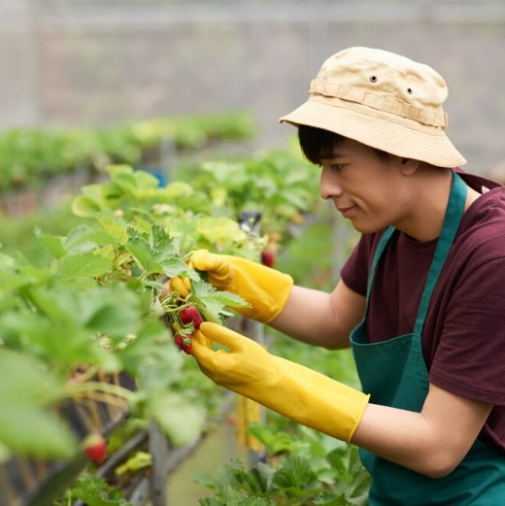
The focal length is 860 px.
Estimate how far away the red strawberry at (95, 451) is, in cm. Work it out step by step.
Edges: (96, 434), (96, 463)
Real size: about 3.6 cm
Size in the image = 463 - 434 = 29 px
Distance = focal length * real size / size in the image = 860 * 3.6 / 29 = 106.8 cm
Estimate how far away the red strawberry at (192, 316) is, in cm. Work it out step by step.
Edges: (178, 317), (202, 317)
Real size: about 4.4 cm
Size in the image = 202 - 178 = 24 px
Distance = focal length * real size / size in the image = 860 * 4.4 / 24 = 157.7 cm
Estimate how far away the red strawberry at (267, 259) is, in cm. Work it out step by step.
Edges: (268, 249), (268, 266)
Real size: about 5.0 cm
Size in the image = 266 - 249 = 17 px
Distance = focal length * real size / size in the image = 860 * 5.0 / 17 = 252.9 cm
